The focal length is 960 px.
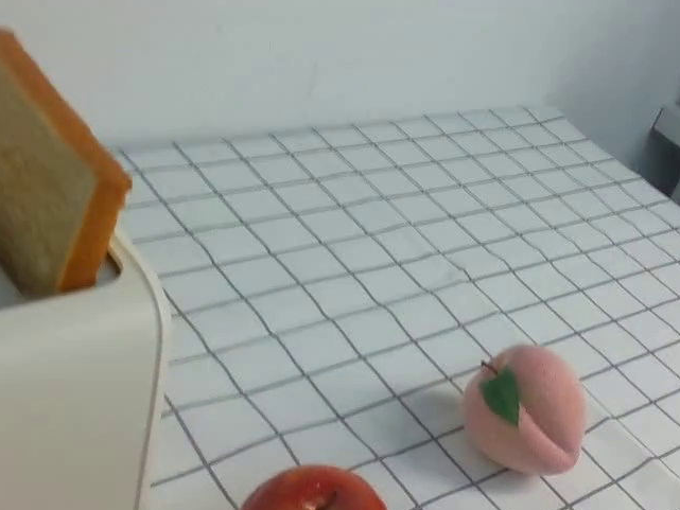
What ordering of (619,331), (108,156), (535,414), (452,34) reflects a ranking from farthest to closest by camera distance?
(452,34), (619,331), (535,414), (108,156)

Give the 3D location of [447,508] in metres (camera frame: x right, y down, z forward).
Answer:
(0.062, 0.146, 0.551)

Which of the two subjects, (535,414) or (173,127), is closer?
(535,414)

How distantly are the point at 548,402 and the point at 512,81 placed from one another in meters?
0.520

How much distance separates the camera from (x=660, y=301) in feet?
2.627

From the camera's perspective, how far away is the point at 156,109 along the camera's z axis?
780 millimetres

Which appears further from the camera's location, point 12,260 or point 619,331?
point 619,331

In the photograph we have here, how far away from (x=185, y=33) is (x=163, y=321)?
41.3cm

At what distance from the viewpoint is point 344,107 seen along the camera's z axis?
0.891 metres

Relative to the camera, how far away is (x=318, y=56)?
0.836 meters

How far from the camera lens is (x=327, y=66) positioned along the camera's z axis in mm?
847

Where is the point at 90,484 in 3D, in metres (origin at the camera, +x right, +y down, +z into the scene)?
(-0.105, 0.097, 0.413)

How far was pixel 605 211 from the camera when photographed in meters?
0.907

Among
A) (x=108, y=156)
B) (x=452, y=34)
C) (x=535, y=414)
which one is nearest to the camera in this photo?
(x=108, y=156)

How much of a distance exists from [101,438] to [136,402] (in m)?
0.020

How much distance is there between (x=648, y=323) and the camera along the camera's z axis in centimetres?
76.5

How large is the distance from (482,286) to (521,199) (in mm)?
162

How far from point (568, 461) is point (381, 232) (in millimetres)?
268

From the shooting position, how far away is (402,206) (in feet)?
2.678

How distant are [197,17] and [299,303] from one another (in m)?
0.244

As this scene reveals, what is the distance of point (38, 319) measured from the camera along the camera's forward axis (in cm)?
36.4

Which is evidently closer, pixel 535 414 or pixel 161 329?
pixel 161 329

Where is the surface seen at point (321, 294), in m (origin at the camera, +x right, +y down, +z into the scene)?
(-0.013, 0.028, 0.688)
